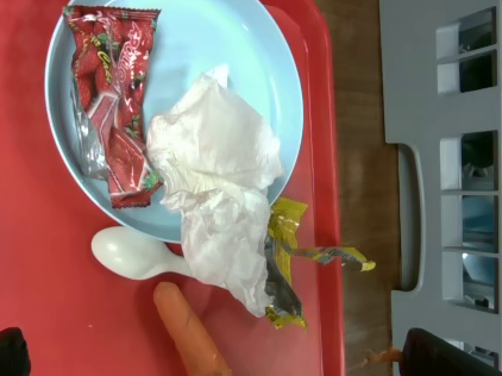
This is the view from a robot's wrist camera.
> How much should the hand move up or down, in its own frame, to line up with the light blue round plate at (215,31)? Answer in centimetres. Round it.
In the gripper's own frame, the vertical correction needed to align with the light blue round plate at (215,31) is 7cm up.
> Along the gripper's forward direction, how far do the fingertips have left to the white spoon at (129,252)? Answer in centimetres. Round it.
The white spoon at (129,252) is 14cm ahead.
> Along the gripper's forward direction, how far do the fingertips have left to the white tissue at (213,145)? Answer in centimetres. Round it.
The white tissue at (213,145) is 15cm ahead.
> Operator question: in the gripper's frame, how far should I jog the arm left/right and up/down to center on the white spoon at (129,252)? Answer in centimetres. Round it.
Aligning the claw with the white spoon at (129,252) in the tool frame takes 6cm left and 6cm down.
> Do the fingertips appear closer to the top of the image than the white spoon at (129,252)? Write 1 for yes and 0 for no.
0.
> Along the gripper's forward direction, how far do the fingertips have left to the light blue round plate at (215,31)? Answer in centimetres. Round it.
The light blue round plate at (215,31) is 24cm ahead.
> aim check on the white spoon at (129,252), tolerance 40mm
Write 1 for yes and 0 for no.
0
